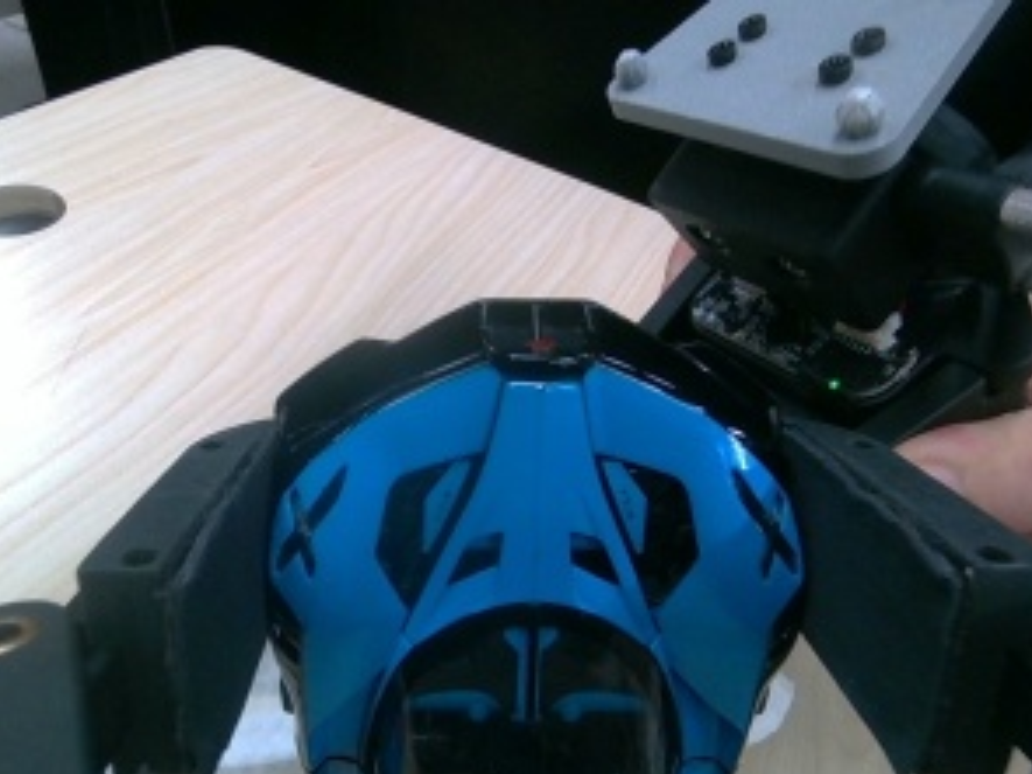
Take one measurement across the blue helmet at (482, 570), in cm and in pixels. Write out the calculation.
Physical size ~ 5.9 cm
Edges: (271, 570), (799, 570)
Apparent size = 799 - 271 = 528 px
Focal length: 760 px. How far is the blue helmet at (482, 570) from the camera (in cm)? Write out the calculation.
Depth = focal length * physical size / apparent size = 760 * 5.9 / 528 = 8.5 cm
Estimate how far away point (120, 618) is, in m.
0.065
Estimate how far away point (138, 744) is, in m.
0.068
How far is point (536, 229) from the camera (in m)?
0.449
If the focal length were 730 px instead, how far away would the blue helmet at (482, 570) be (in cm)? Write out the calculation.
Depth = focal length * physical size / apparent size = 730 * 5.9 / 528 = 8.2 cm
